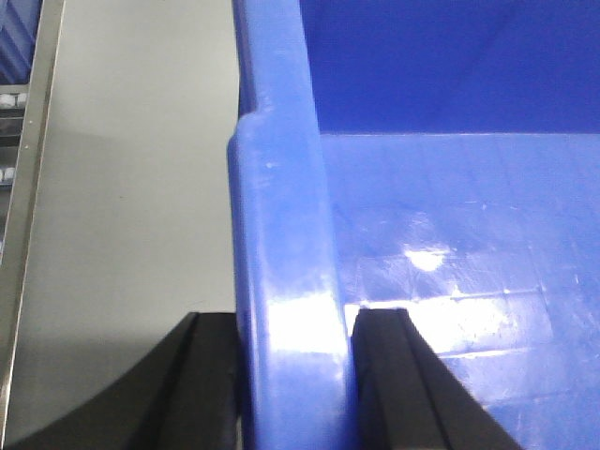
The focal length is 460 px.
**Question:** From the camera, how far is the point at [258, 157]? I need it in inches.
**Answer:** 4.1

**Question:** please estimate depth for the point at [336, 37]
I need it in inches.
**Answer:** 9.2

**Question:** Along the viewing direction, how far away is the point at [198, 425]? I need it in inches.
**Answer:** 2.8

**Question:** What's the straight distance from the point at [566, 71] over to the point at [258, 157]? I need it in inches.
**Answer:** 10.9

**Question:** I need to know: is the point at [408, 345] nearer the camera than the point at [566, 71] is? Return a boolean.
**Answer:** true

**Question:** How far from the camera would you say the point at [226, 419] is? I need it in inches.
**Answer:** 2.9

**Question:** Work out how far the point at [336, 37] is from the point at [408, 345]. I need it in inches.
**Answer:** 7.2

**Question:** How much distance separates the camera from the point at [543, 151]? I need it in inches.
**Answer:** 14.1

